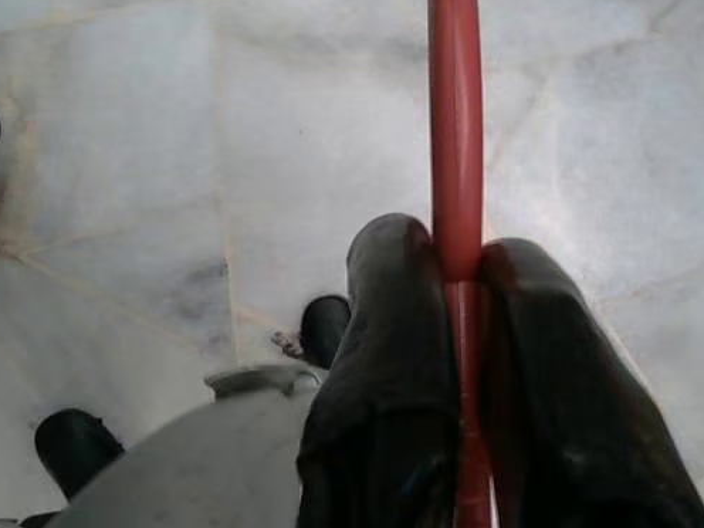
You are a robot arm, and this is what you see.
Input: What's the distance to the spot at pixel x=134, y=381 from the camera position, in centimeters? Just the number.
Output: 63.6
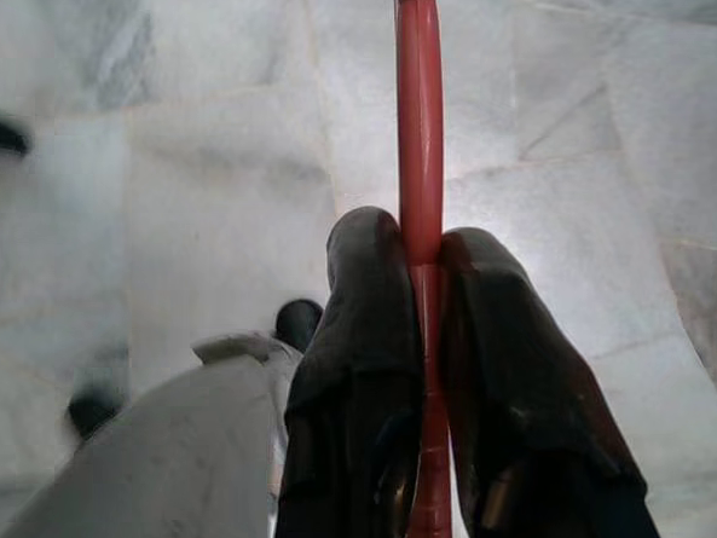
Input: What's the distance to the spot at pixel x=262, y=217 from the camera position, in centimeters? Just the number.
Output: 63.4
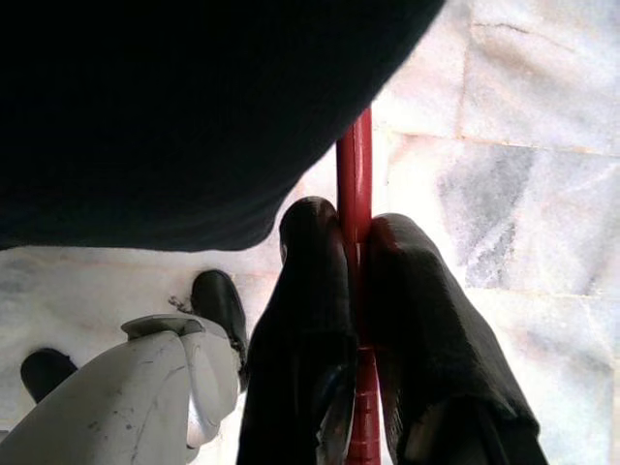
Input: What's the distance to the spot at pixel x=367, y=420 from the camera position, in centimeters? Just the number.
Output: 8.2
